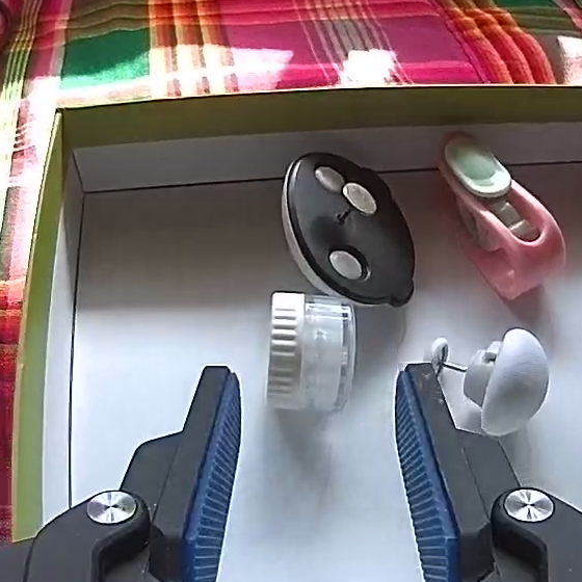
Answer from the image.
1. Which of the white lid or the black disc survives longer if the picture is cropped upward from its bottom?
The black disc
2. A guess about which side of the white knob the white lid is on turned out incorrect. Which side was guessed, left or right?
Right
3. If a horizontal line swept down the image from its top edge, which would it touch first, the white knob or the black disc?
The black disc
4. Suppose a light puff of air blows the white knob slightly toward the camera's left. Do the white knob and the black disc end up closer together or further apart?
Closer together
